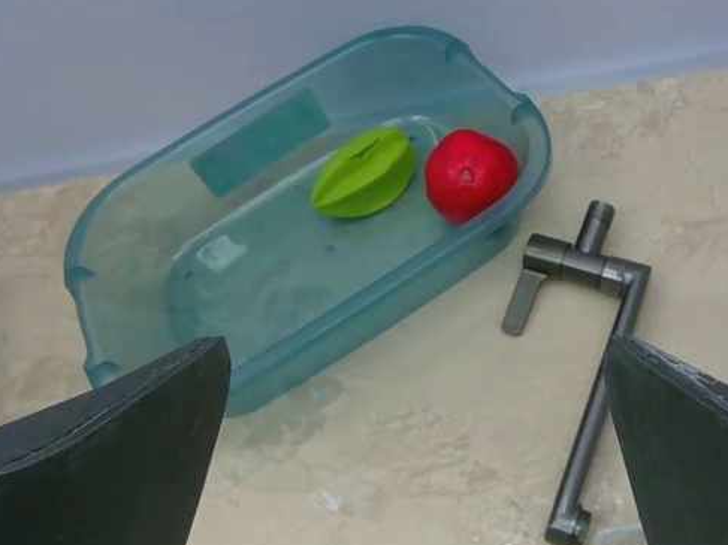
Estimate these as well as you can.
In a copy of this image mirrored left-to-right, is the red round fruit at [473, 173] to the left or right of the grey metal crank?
right

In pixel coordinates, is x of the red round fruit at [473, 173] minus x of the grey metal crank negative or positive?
negative

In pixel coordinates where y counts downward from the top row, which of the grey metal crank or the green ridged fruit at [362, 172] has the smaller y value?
the green ridged fruit

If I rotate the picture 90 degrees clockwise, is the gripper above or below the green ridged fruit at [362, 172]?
below

